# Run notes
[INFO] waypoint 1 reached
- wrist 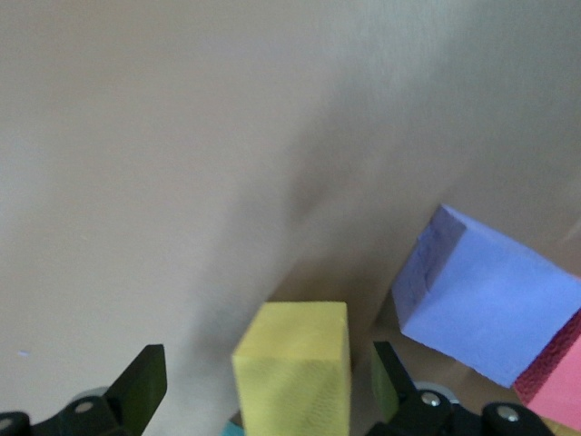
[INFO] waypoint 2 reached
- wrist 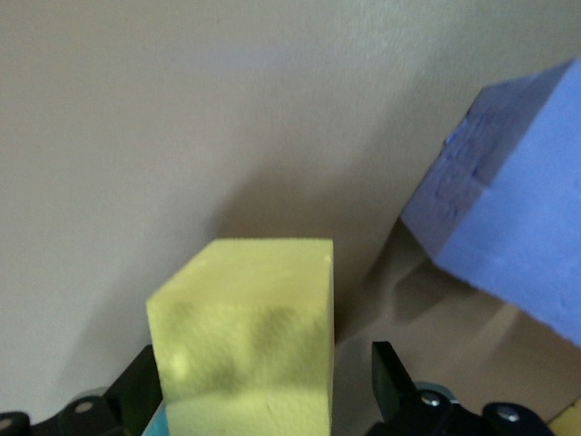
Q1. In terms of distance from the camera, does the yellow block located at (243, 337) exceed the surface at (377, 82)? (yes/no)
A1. no

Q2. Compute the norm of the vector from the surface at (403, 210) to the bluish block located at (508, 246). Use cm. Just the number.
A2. 6.0

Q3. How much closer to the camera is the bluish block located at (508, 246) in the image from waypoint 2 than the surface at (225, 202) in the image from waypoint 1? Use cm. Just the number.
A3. 14.2

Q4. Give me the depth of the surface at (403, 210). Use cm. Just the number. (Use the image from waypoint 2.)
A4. 15.5

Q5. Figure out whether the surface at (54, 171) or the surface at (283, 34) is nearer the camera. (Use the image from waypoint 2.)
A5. surface at (283, 34)

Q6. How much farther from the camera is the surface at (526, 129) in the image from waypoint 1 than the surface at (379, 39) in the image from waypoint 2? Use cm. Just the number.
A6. 5.2

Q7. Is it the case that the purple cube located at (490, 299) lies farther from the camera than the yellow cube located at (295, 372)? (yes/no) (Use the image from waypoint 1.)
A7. no

